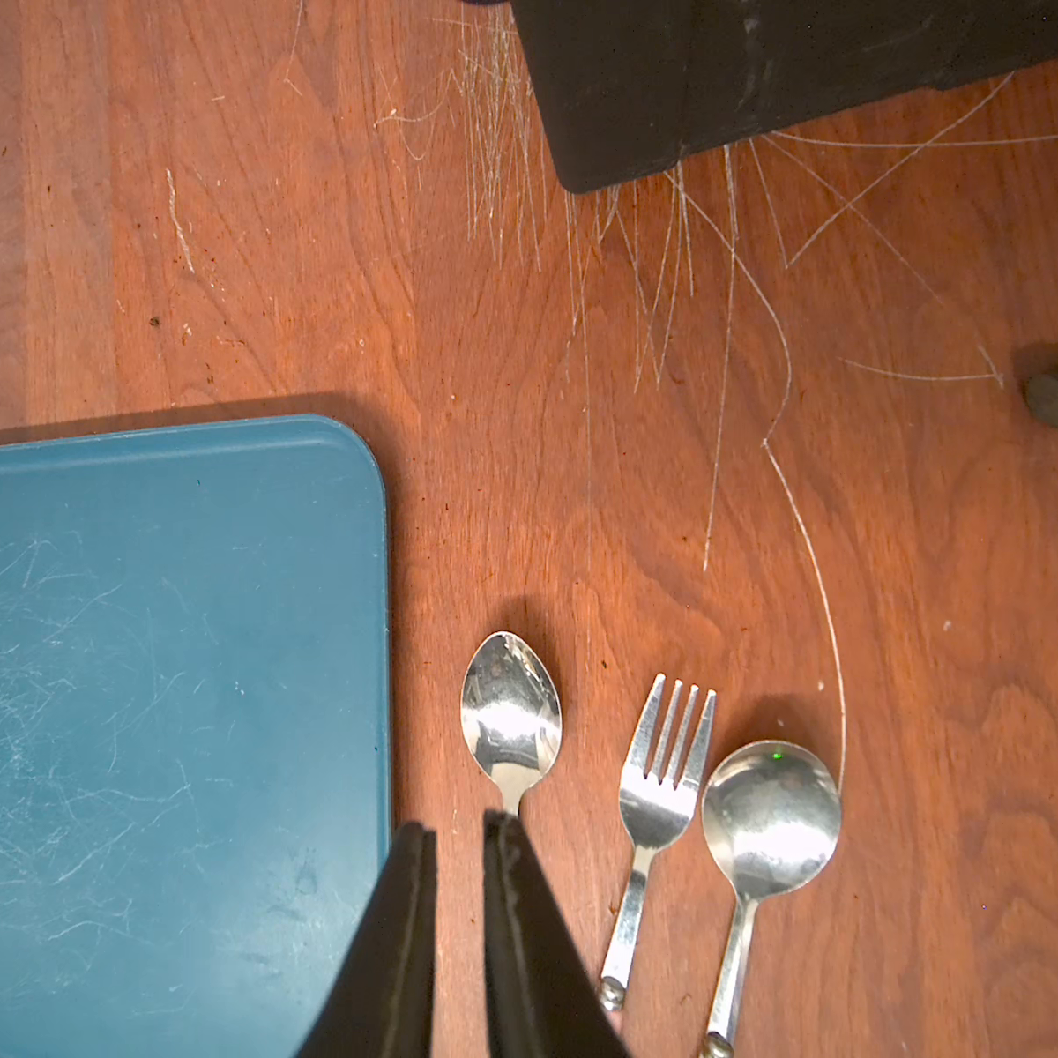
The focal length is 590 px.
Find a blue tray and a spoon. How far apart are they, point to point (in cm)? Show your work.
Blue tray: pixel (114, 714), depth: about 25.8 cm
Spoon: pixel (513, 714), depth: about 19.8 cm
Difference in the image plane: about 17.0 cm
Depth difference = 25.8 - 19.8 = 6.0 cm
Distance = sqrt(difference in the image plane^2 + depth difference^2) = sqrt(17.0^2 + 6.0^2) = 18.0 cm
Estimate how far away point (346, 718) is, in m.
0.226
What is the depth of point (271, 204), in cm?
25.8
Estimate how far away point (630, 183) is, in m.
0.211
